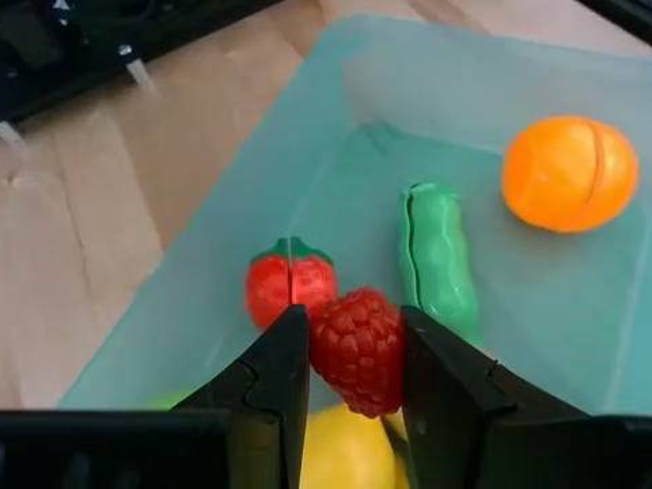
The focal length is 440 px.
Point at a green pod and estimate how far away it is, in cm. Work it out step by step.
Position in the image: (439, 265)
Opposite edges: (403, 272), (469, 259)
Size in pixels = sqrt((469 - 403)**2 + (272 - 259)**2) = 67 px
Physical size ~ 3.0 cm
Depth = focal length * physical size / size in pixels = 440 * 3.0 / 67 = 19.7 cm
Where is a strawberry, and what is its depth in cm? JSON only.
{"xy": [288, 283], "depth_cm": 18.6}
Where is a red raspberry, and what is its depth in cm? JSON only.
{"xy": [359, 345], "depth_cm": 9.3}
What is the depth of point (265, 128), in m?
0.204
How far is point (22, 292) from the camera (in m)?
0.255
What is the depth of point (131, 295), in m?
0.242
